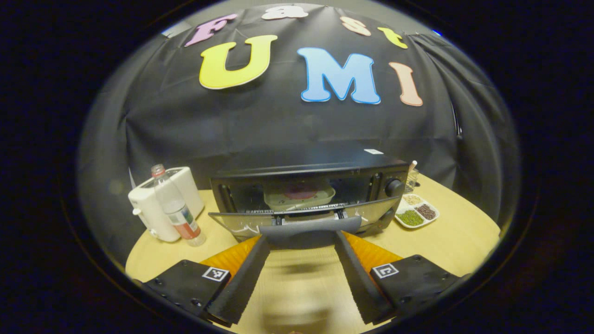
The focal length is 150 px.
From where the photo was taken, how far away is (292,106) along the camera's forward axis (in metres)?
0.525

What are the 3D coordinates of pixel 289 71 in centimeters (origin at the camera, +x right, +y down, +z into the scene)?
(-2.8, -45.1, 47.7)

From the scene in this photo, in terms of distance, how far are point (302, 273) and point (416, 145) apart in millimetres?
848

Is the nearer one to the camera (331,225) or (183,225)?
(331,225)

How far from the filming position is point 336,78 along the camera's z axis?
0.499m

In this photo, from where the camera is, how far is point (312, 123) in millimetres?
551

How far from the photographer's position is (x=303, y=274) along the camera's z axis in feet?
0.674

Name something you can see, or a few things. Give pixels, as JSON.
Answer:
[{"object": "oven", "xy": [306, 195]}]

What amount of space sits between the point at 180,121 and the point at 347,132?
727 millimetres

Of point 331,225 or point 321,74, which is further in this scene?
point 321,74

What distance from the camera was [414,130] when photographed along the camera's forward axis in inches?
23.10

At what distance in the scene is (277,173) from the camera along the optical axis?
0.733 ft

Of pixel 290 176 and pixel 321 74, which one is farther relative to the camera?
pixel 321 74

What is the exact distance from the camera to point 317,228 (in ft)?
0.485

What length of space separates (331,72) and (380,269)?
694 mm

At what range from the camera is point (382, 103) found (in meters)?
0.541

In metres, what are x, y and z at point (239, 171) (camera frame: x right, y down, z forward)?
(-0.097, 0.004, 0.237)

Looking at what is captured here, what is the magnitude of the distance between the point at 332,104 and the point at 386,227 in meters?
0.520
